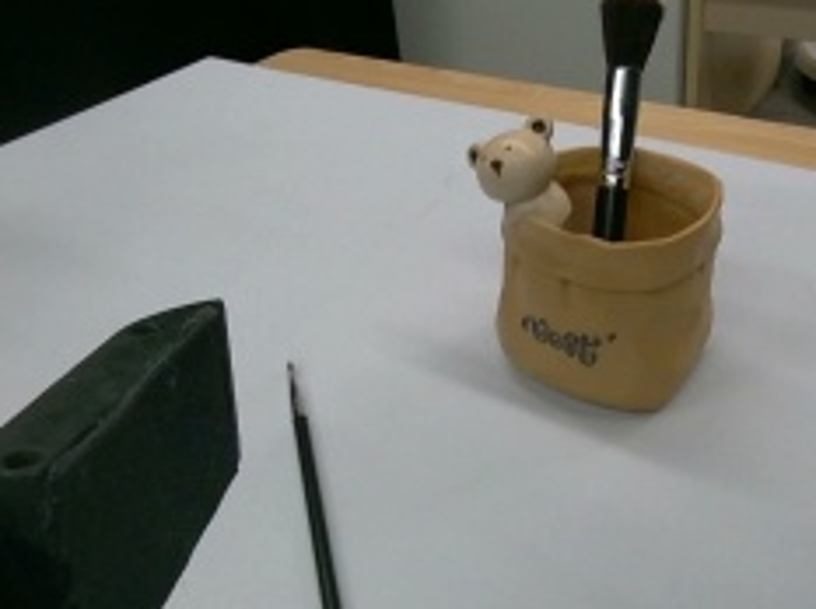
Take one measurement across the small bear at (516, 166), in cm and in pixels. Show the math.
Physical size: about 2.9 cm
Edges: (508, 130), (527, 215)
Size in the image = sqrt((527 - 508)^2 + (215 - 130)^2) = 87 px
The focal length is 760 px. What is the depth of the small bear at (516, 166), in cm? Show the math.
Distance from the camera = focal length * physical size / size in the image = 760 * 2.9 / 87 = 25.3 cm
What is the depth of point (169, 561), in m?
0.077
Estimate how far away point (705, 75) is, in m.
1.575
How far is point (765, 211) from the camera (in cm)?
39.2
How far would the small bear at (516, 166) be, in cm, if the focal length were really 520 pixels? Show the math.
Distance from the camera = focal length * physical size / size in the image = 520 * 2.9 / 87 = 17.3 cm
